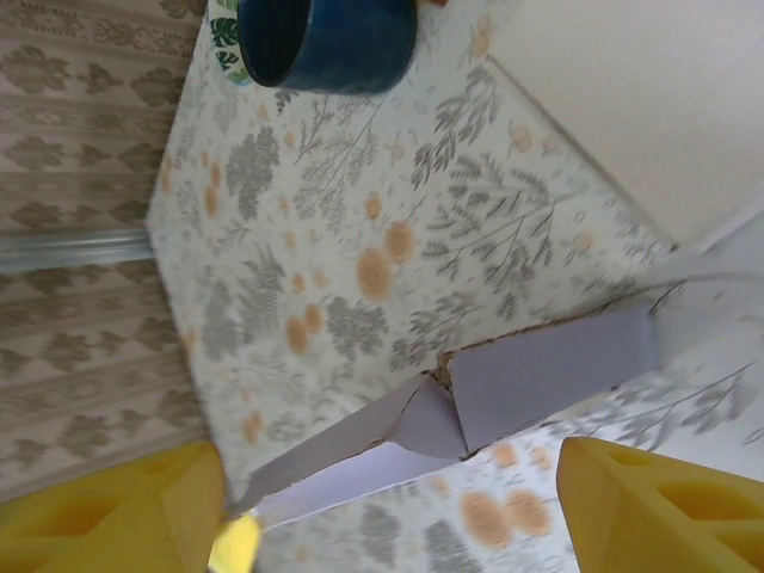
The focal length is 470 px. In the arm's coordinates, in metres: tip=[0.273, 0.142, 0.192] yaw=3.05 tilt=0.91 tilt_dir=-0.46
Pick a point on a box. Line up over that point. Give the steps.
Box: pixel (486, 390)
Going straight down, the gripper lands at: (695, 322)
Gap right in the image ≈ -0.022 m
Gap up in the image ≈ -0.006 m
Image right, in the arm's axes = (cos(yaw), sin(yaw)) = (cos(3.05), sin(3.05)) = (-0.996, 0.091)
Image up, in the arm's axes = (-sin(yaw), cos(yaw)) = (-0.091, -0.996)
Move = gap right × image right + gap up × image up = -0.022 × (-0.996, 0.091) + (-0.006) × (-0.091, -0.996) = (0.022, 0.004) m
Goal = tip + move = (0.273, 0.142) + (0.022, 0.004) = (0.295, 0.146) m
Distance to move = √(0.022² + 0.004²) = 0.022 m
Lined up to begin with (within 0.02 m)? 0.022 ≥ 0.02, so no
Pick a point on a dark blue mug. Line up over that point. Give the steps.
Dark blue mug: pixel (330, 47)
Going straight down, the gripper lands at: (695, 322)
Gap right in the image ≈ -0.169 m
Gap up in the image ≈ 0.145 m
Image right, in the arm's axes = (cos(yaw), sin(yaw)) = (cos(3.05), sin(3.05)) = (-0.996, 0.091)
Image up, in the arm's axes = (-sin(yaw), cos(yaw)) = (-0.091, -0.996)
Move = gap right × image right + gap up × image up = -0.169 × (-0.996, 0.091) + 0.145 × (-0.091, -0.996) = (0.155, -0.160) m
Goal = tip + move = (0.273, 0.142) + (0.155, -0.160) = (0.428, -0.018) m
Distance to move = √(0.155² + (-0.160)²) = 0.223 m
Lined up to begin with (within 0.02 m)? 0.223 ≥ 0.02, so no
